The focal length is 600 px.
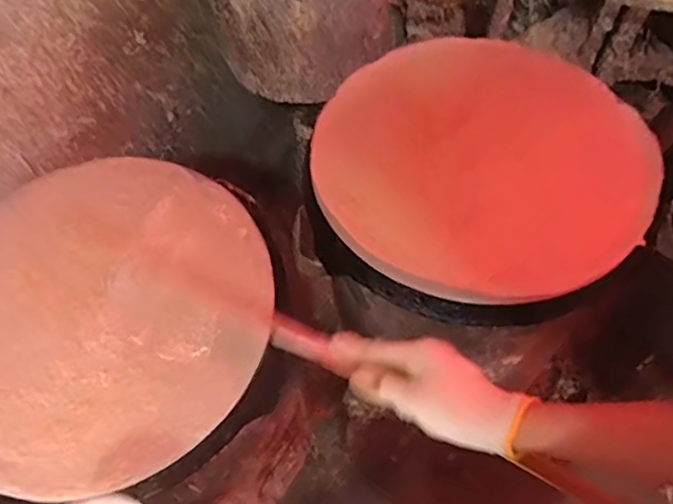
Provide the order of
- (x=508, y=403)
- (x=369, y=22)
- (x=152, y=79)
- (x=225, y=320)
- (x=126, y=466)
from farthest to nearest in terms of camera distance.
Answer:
1. (x=152, y=79)
2. (x=369, y=22)
3. (x=225, y=320)
4. (x=126, y=466)
5. (x=508, y=403)

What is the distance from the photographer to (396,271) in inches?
24.20

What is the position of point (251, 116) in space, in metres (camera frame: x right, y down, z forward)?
(-0.216, -0.341, 1.541)

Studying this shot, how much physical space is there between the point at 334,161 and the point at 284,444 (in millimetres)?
399

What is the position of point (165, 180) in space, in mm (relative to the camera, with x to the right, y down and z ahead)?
(-193, -80, 682)

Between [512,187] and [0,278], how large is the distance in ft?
1.841

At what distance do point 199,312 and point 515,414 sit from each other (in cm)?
31.0

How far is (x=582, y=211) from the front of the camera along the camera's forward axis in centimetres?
64.7

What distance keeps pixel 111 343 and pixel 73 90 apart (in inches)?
27.98

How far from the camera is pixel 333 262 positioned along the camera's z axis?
2.177 feet

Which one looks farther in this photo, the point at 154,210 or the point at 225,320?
the point at 154,210

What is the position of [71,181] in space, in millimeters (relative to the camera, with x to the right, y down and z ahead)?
(-301, -79, 681)

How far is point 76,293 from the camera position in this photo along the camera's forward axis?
612 millimetres

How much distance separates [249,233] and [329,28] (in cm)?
52.4

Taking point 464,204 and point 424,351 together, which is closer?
point 424,351

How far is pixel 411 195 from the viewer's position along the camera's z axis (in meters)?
0.668

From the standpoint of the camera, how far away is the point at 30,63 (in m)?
1.024

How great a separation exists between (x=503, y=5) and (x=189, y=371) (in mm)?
800

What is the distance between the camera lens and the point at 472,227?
65.1cm

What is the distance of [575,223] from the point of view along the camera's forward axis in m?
0.640

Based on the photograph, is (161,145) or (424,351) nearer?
(424,351)

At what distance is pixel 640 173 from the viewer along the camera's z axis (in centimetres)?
65.8

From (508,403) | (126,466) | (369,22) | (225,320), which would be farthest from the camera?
(369,22)
